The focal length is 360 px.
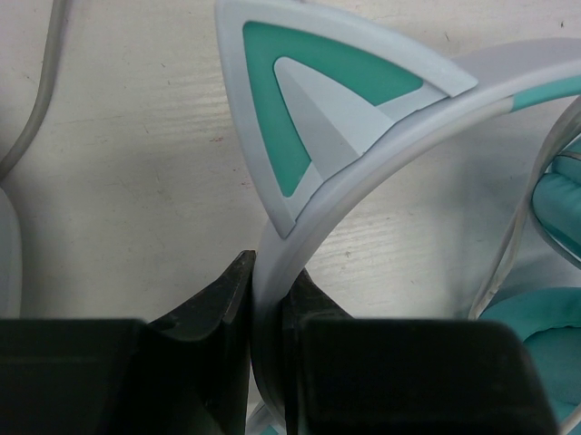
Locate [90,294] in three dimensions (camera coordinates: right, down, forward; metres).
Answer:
(-0.087, 0.033, 0.159)

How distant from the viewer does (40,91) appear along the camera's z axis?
0.139 meters

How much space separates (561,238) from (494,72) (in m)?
0.073

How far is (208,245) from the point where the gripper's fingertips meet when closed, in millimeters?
31

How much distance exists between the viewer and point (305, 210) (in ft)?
0.277

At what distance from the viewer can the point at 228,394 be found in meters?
0.078

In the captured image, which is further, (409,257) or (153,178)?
(409,257)

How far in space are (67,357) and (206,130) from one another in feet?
0.422

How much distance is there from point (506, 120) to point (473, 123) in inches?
4.46

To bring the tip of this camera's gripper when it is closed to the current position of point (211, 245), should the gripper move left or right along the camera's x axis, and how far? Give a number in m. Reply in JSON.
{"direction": "left", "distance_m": 0.027}

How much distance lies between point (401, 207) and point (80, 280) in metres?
0.149

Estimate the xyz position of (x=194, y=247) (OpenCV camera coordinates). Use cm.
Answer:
(-4.0, 1.2, 16.0)

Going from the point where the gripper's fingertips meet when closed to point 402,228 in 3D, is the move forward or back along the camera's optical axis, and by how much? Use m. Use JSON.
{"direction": "forward", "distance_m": 0.020}

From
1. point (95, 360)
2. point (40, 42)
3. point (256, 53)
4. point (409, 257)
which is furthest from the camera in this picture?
point (409, 257)

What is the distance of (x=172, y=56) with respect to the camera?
0.142 metres

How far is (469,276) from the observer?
178 millimetres

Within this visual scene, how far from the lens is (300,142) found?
0.079 meters

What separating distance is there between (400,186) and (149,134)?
113 millimetres

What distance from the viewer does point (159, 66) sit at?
0.143 meters

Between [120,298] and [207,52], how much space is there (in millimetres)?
114

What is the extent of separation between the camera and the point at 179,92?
146mm

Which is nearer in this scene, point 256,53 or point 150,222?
point 256,53

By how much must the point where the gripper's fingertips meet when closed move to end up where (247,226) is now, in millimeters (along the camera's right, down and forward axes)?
(-11, -14, 11)

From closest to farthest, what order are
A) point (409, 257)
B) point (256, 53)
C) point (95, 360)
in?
point (95, 360) → point (256, 53) → point (409, 257)

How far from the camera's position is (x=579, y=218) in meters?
0.107

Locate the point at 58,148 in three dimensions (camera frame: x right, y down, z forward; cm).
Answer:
(-9.2, -3.0, 14.5)

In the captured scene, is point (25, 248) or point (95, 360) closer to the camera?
point (95, 360)
